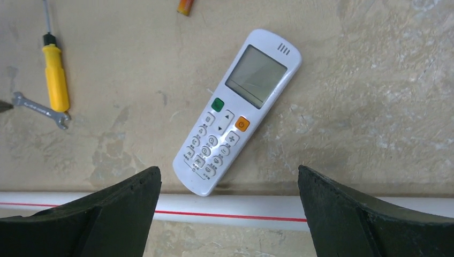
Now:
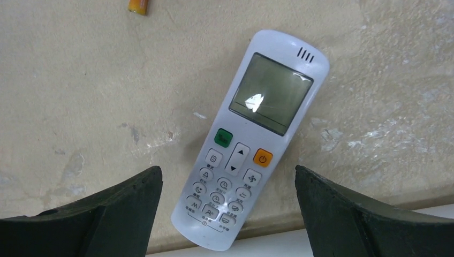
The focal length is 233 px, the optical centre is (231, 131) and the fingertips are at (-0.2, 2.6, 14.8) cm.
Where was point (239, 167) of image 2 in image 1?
[224, 128]
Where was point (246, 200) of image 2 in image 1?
[225, 156]
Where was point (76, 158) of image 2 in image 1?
[125, 112]
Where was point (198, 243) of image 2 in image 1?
[186, 186]
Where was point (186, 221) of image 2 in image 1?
[181, 166]
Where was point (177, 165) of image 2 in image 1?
[187, 127]
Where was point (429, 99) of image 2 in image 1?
[392, 101]
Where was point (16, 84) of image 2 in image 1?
[103, 56]
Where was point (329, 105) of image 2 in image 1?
[306, 95]
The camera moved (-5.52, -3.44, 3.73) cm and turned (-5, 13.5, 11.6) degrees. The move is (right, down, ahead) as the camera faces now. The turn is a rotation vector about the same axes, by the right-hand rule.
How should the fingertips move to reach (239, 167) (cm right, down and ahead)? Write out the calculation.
Same point in image 1: (224, 128)
Lens distortion: small
With the camera's turn undone = (224, 128) rotated by (5, -13.5, -11.6) degrees = (165, 114)
Parallax in x = 165 - 239 = -74 px
Pixels from centre = 165 - 231 = -66 px
Depth = (focal length × move right - pixels from centre × move ahead) / parallax = (233 × (-5.52) - (-66) × 3.73) / (-74) = (-1286.16 - (-246.18)) / (-74) = -1039.98 / (-74) = 14.1 cm
Right of the camera = (x - centre x) × depth / focal length = (239 - 231) × 14.1 / 233 = 0.5 cm
Down from the camera = (y - centre y) × depth / focal length = (167 - 131) × 14.1 / 233 = 2.2 cm
From the fingertips = (right, down, depth) - fingertips = (0.5, 2.2, 14.1) - (-0.2, 2.6, 14.8) = (0.7, -0.4, -0.7) cm
Would closing now pinch that exact spot? yes
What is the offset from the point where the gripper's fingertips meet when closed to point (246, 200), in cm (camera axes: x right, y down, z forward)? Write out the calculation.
Same point in image 1: (225, 156)
Lens distortion: small
With the camera's turn undone = (225, 156) rotated by (5, -13.5, -11.6) degrees = (173, 142)
Parallax in x = 173 - 246 = -73 px
Pixels from centre = 173 - 231 = -58 px
Depth = (focal length × move right - pixels from centre × move ahead) / parallax = (233 × (-5.52) - (-58) × 3.73) / (-73) = (-1286.16 - (-216.34)) / (-73) = -1069.82 / (-73) = 14.7 cm
Right of the camera = (x - centre x) × depth / focal length = (246 - 231) × 14.7 / 233 = 0.9 cm
Down from the camera = (y - centre y) × depth / focal length = (200 - 131) × 14.7 / 233 = 4.4 cm
From the fingertips = (right, down, depth) - fingertips = (0.9, 4.4, 14.7) - (-0.2, 2.6, 14.8) = (1.1, 1.8, -0.1) cm
Would closing now pinch that exact spot? maybe
